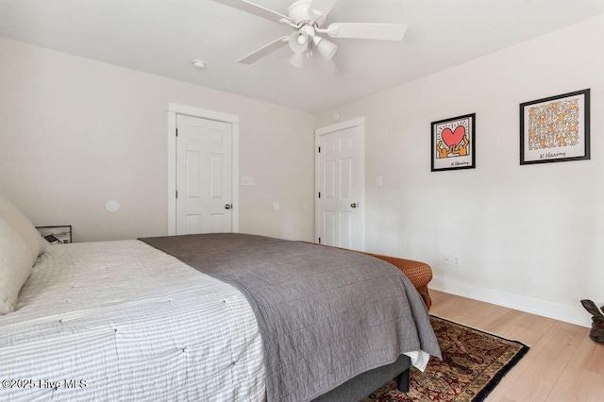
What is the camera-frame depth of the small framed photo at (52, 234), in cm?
250.8
